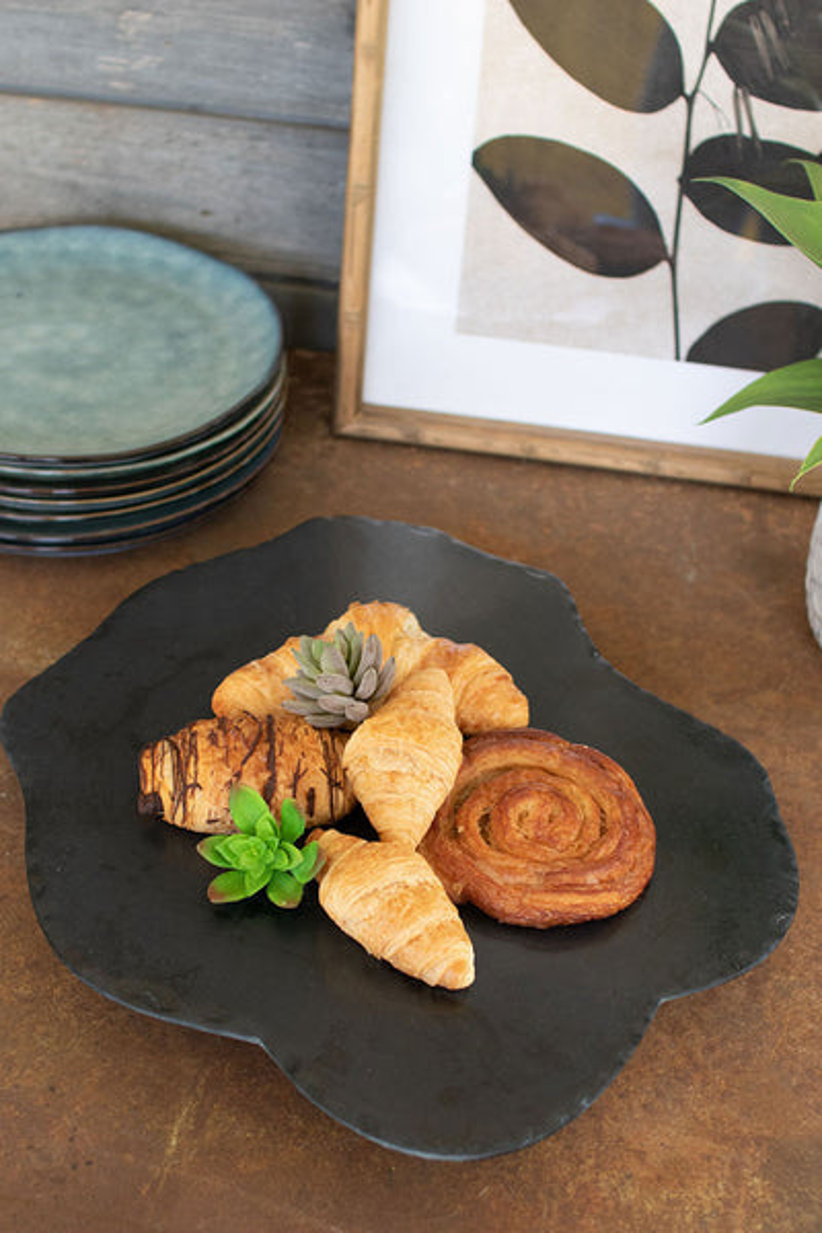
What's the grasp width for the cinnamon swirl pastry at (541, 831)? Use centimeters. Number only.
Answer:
10.2
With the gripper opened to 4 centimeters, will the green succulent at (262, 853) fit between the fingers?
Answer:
No.
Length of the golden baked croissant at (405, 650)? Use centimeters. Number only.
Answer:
14.0
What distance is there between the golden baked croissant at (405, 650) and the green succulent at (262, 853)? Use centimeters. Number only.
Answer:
14.7
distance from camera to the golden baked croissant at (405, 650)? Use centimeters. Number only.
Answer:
87.3
